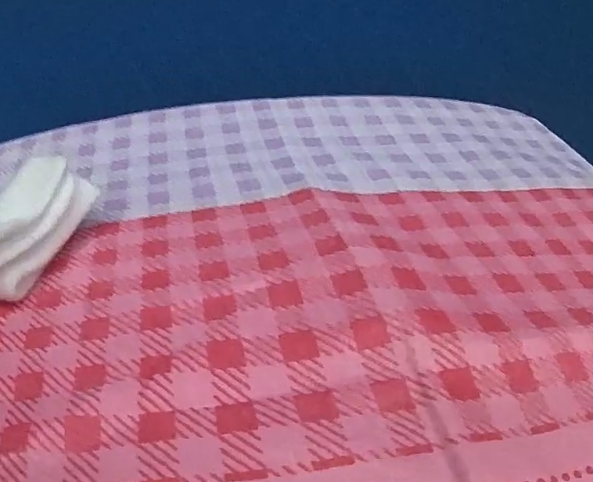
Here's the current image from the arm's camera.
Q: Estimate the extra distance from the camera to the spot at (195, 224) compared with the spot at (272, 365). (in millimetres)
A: Approximately 84 mm
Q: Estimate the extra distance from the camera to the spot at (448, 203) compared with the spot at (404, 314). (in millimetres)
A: Approximately 87 mm
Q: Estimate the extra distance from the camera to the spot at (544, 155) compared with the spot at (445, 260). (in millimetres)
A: Approximately 125 mm
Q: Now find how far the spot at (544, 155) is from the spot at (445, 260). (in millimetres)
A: Approximately 202 mm
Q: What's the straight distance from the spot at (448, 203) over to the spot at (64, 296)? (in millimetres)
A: Approximately 225 mm
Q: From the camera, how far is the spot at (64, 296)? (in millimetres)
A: Approximately 213 mm
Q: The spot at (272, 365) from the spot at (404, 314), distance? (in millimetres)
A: Approximately 63 mm
